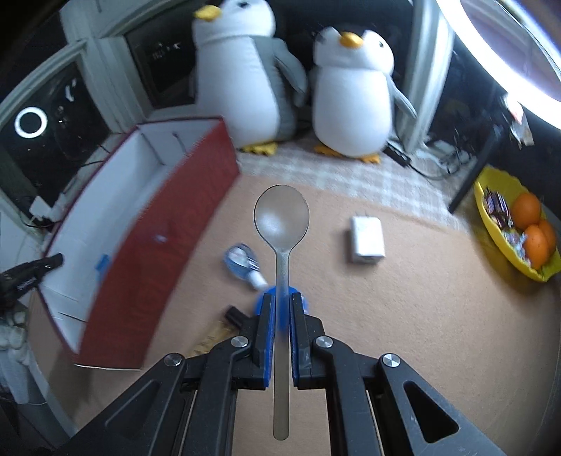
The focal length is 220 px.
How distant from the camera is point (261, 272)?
24.0 centimetres

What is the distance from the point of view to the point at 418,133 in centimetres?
28.1

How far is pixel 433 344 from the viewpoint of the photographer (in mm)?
178

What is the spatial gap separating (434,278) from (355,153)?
211 mm

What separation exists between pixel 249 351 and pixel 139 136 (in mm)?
385

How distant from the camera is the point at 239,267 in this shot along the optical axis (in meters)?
0.228

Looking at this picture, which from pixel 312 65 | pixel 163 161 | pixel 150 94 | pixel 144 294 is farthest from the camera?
pixel 150 94

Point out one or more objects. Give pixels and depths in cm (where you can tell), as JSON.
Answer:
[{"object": "red box", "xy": [157, 245], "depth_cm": 19.3}, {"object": "small blue-and-white correction-tape dispenser", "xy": [243, 265], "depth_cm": 22.7}, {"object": "yellow fruit bowl", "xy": [491, 224]}, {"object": "brown desk", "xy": [403, 315], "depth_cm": 20.0}, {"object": "clear plastic spoon", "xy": [282, 245]}, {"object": "white charger block", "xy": [366, 238], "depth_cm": 22.3}]

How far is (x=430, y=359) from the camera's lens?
0.560 feet

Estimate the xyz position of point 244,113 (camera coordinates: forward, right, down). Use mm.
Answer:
(273, -54, -190)

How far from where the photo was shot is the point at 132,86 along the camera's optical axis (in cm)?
36.7

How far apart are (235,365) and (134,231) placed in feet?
0.512

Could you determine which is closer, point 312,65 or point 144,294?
point 144,294

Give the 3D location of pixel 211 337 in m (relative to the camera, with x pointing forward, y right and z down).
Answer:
(0.198, -0.071, 0.096)

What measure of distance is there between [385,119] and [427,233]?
16.9 centimetres

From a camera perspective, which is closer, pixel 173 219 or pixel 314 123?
pixel 173 219

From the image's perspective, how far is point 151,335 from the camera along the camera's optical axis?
207 millimetres

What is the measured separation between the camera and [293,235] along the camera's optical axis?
0.465 ft
